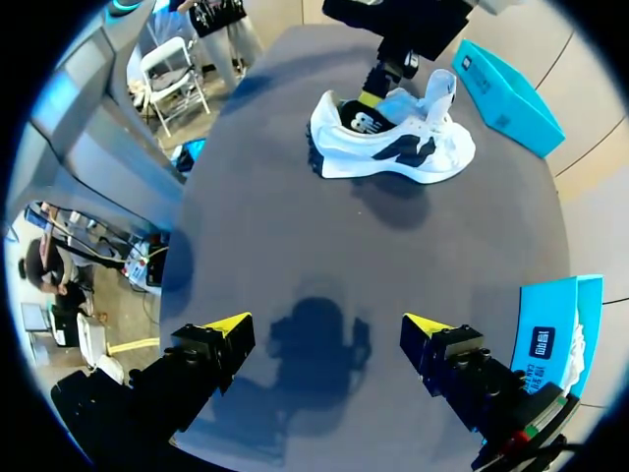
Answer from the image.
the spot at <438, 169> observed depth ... 276 mm
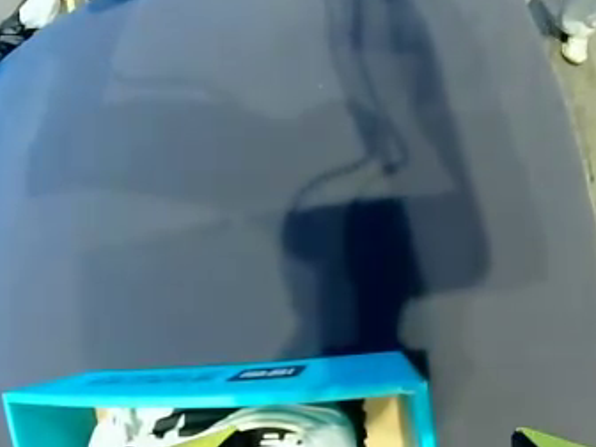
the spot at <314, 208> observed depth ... 369 mm
